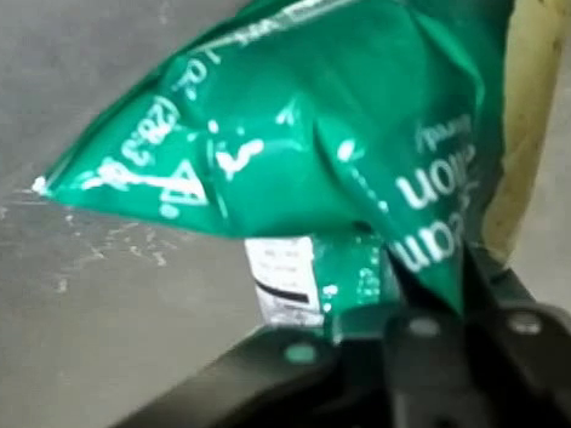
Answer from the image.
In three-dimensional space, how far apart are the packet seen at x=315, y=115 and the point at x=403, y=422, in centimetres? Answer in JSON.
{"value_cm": 5.1}

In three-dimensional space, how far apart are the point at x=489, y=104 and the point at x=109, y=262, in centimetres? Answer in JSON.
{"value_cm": 17.9}

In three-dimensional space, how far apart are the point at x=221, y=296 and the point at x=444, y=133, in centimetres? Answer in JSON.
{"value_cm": 18.0}

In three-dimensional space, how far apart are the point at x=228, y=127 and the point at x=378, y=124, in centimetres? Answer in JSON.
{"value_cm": 2.3}

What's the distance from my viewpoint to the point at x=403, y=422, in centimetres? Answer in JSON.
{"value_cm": 9.7}

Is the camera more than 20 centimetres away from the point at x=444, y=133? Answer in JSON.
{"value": false}

